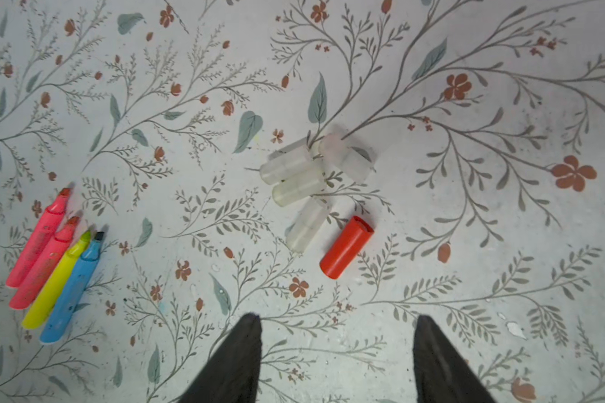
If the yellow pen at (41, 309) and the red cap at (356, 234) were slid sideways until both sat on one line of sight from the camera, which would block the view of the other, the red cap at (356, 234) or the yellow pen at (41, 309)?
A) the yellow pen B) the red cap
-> B) the red cap
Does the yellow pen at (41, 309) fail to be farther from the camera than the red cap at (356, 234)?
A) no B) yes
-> A) no
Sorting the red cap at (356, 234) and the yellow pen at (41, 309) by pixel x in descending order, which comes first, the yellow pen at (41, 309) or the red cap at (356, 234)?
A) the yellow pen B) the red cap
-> B) the red cap
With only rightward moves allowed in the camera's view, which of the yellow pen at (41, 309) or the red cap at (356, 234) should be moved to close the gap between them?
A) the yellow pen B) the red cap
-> A) the yellow pen
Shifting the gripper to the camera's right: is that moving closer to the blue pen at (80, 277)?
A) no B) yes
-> A) no
